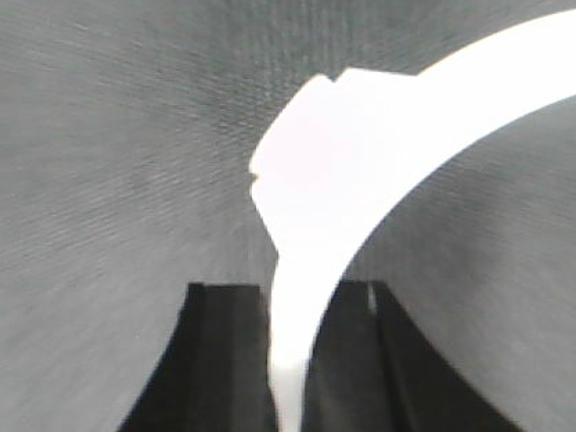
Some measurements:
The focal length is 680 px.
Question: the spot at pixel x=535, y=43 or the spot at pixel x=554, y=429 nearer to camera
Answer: The spot at pixel x=535, y=43.

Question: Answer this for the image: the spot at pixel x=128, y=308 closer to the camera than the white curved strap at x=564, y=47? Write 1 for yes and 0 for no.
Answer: 0

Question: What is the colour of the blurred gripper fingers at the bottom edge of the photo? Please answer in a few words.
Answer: Black or very dark grey.

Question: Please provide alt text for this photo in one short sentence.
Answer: A curved white strip with an angular protrusion lies over a dark grey surface, above the dark fingers of a gripper.

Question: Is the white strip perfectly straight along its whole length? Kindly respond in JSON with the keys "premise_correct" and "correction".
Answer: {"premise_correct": false, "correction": "The white strip is curved, not straight."}

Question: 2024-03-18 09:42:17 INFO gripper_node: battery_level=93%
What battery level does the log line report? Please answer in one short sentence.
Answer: The log line reports a battery level of 93%.

